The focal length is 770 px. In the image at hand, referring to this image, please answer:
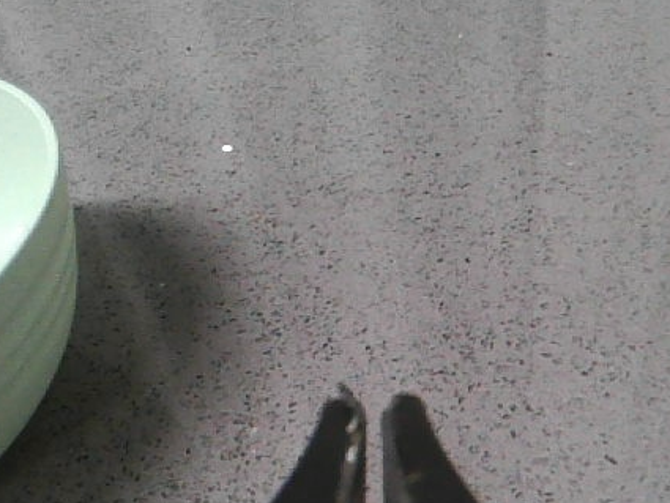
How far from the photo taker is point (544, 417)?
0.259 m

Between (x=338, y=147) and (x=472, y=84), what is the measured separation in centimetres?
8.9

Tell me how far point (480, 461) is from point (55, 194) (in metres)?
0.156

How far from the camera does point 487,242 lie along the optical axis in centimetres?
32.8

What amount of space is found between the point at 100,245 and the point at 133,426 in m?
0.111

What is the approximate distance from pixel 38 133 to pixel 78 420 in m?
0.104

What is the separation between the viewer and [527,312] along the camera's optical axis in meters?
0.294

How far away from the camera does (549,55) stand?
0.435 m

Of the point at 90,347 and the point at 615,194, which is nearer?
the point at 90,347

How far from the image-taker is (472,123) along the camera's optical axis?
396mm

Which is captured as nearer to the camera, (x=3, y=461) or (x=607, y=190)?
(x=3, y=461)

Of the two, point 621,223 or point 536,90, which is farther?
point 536,90

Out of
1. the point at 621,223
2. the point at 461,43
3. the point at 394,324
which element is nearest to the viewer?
the point at 394,324

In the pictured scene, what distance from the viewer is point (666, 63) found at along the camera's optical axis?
412 mm

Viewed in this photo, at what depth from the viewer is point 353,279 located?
0.323 metres

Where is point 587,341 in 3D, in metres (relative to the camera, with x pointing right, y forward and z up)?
(0.092, 0.280, -0.033)

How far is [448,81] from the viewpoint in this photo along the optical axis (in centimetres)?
43.1

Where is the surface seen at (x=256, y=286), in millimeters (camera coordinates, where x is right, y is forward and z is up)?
(-33, 328, -15)

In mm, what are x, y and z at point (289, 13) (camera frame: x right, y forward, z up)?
(-31, 526, 162)

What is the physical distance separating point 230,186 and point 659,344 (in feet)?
0.692

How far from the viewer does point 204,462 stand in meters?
0.266

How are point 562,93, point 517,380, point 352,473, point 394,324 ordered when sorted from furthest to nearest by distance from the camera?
point 562,93 → point 394,324 → point 517,380 → point 352,473

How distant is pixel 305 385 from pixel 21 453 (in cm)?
10.2
